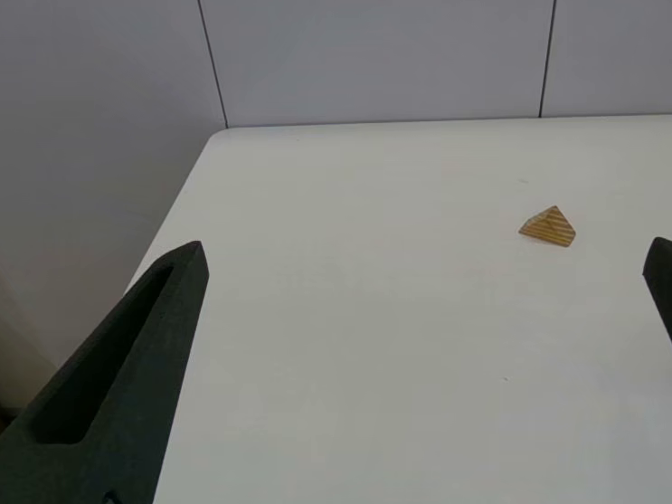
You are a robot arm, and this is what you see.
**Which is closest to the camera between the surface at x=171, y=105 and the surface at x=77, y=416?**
surface at x=77, y=416

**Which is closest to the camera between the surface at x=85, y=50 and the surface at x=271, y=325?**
surface at x=271, y=325

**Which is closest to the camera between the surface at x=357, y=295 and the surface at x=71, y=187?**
surface at x=357, y=295

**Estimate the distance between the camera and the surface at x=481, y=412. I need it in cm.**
37.9

